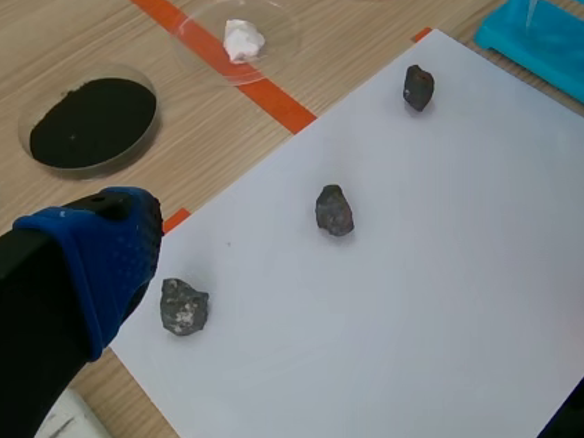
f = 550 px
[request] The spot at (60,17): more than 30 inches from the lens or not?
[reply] No.
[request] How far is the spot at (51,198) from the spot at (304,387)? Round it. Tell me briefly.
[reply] approx 7 inches
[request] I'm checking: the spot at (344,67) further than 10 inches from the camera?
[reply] Yes.
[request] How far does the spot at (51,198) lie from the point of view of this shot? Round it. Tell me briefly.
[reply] Looks like 13 inches.
